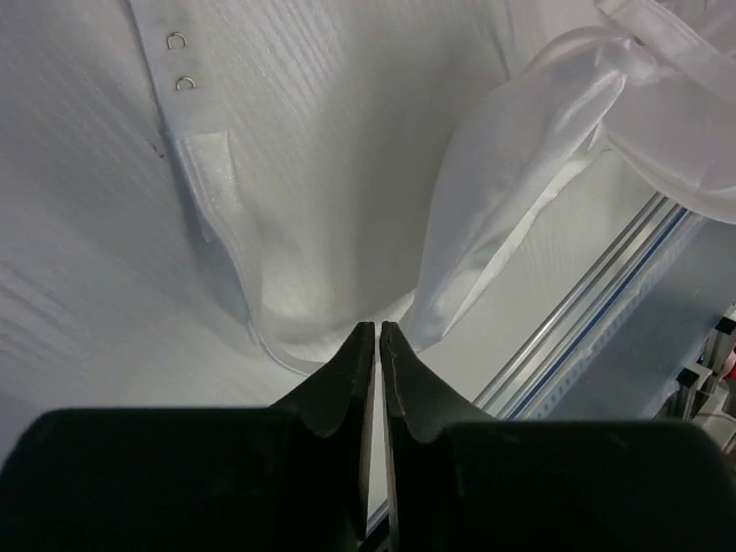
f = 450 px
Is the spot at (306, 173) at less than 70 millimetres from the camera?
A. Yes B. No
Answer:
B. No
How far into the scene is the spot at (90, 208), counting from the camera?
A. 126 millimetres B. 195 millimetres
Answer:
A. 126 millimetres
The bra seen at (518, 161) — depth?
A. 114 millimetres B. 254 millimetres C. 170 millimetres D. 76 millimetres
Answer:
C. 170 millimetres
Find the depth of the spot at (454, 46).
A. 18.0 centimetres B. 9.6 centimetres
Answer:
A. 18.0 centimetres
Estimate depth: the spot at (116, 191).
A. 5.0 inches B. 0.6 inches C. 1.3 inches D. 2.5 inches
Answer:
A. 5.0 inches
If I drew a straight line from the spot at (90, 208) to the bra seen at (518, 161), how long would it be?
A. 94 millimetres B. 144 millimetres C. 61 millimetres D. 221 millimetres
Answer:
B. 144 millimetres
